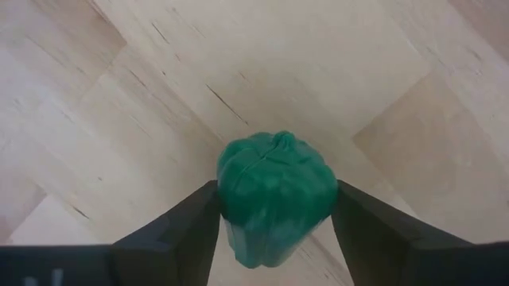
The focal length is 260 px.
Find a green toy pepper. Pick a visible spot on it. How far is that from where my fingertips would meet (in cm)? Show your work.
Where the fingertips would meet: at (277, 188), depth ≈ 10.9 cm
Green toy pepper: at (276, 179), depth ≈ 8.4 cm
Ahead = object depth - fingertip depth = 8.4 - 10.9 = -2.5 cm
Right of the fingertips ≈ -0.3 cm
Down from the fingertips ≈ -0.7 cm
Distance = √(ahead² + right² + down²) = √((-2.5)² + (-0.3)² + (-0.7)²) = 2.6 cm
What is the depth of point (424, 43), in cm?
10.9
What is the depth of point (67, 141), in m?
0.133
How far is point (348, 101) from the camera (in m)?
0.117
